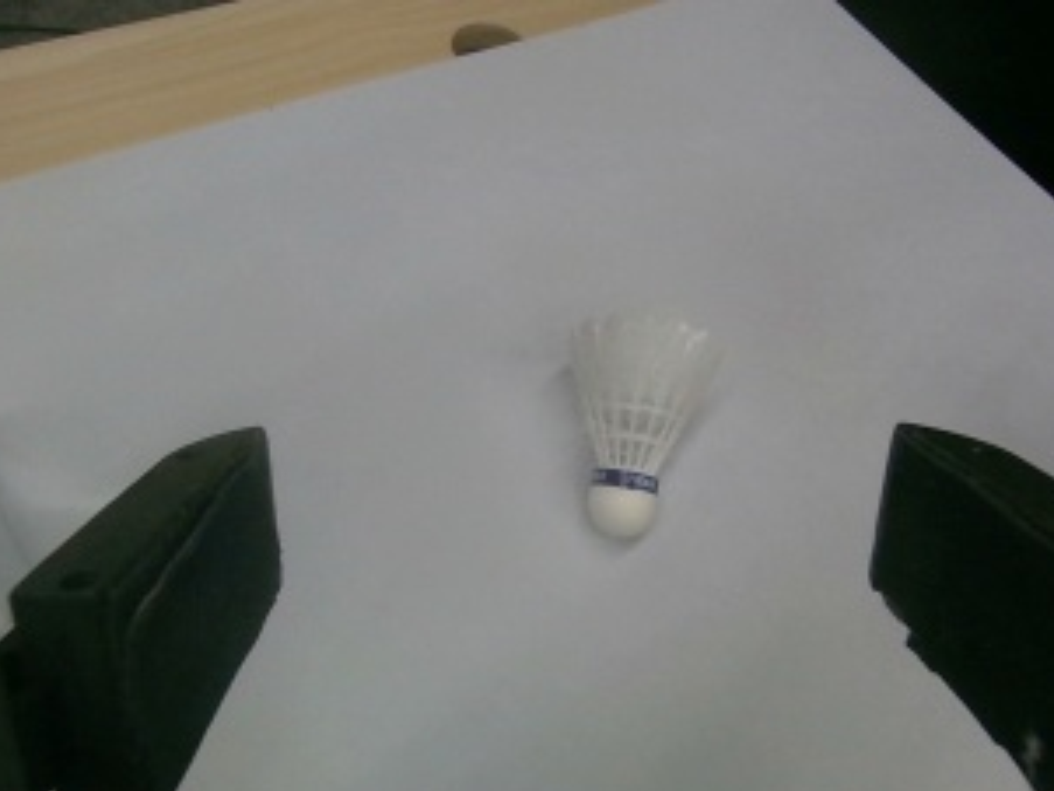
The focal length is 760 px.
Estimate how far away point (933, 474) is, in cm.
8.2
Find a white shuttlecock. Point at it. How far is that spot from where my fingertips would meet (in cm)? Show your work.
Where the fingertips would meet: at (570, 463), depth ≈ 11.2 cm
White shuttlecock: at (646, 358), depth ≈ 28.0 cm
Forward = object depth - fingertip depth = 28.0 - 11.2 = 16.8 cm
Right of the fingertips ≈ 4.4 cm
Down from the fingertips ≈ -2.9 cm
Distance = sqrt(forward^2 + right^2 + down^2) = sqrt(16.8^2 + 4.4^2 + (-2.9)^2) = 17.6 cm
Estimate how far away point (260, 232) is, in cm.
32.7
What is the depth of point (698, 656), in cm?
28.3
